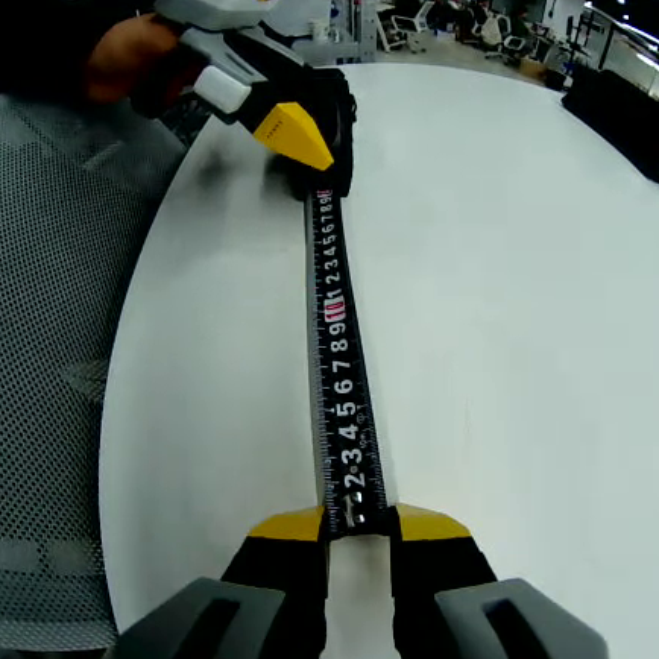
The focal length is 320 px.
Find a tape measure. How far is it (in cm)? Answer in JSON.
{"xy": [348, 457], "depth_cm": 12.4}
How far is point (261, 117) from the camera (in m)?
0.143
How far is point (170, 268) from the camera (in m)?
0.187
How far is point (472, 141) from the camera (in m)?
0.242
